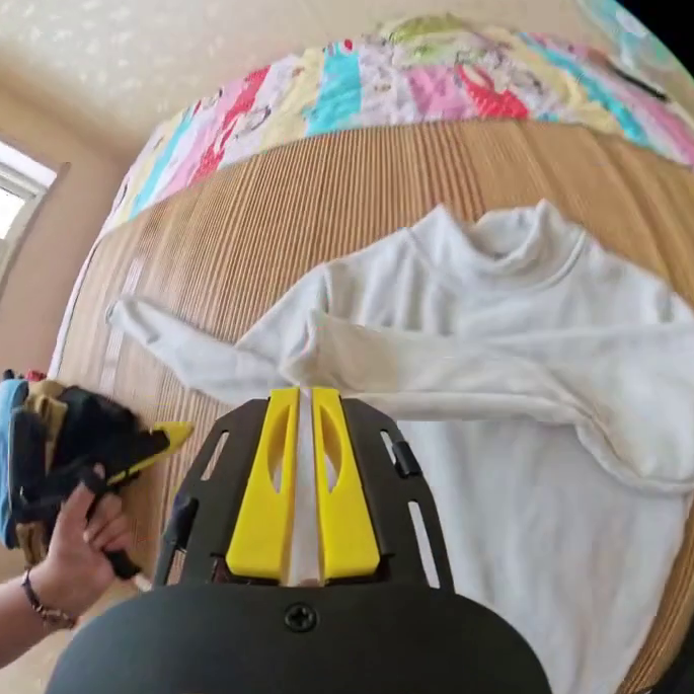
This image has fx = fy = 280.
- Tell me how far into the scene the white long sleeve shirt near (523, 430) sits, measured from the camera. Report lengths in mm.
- ~255 millimetres.
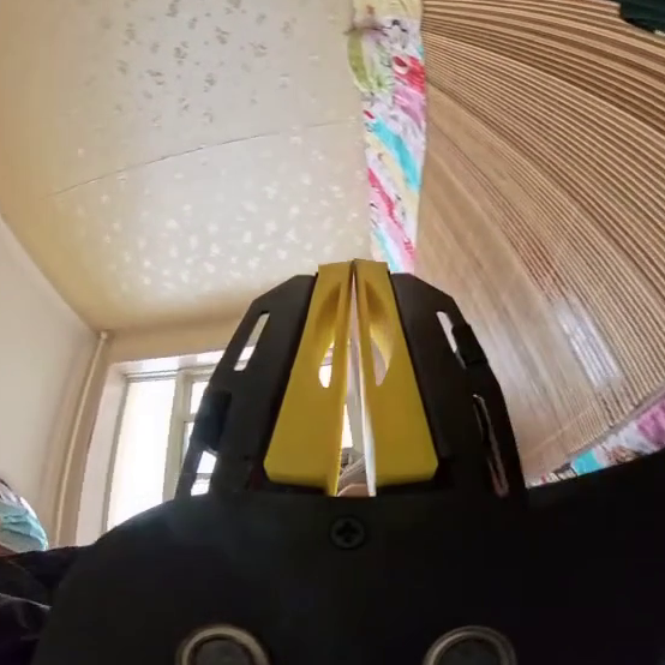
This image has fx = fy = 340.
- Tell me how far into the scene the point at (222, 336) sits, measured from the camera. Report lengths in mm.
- ~2603 millimetres.
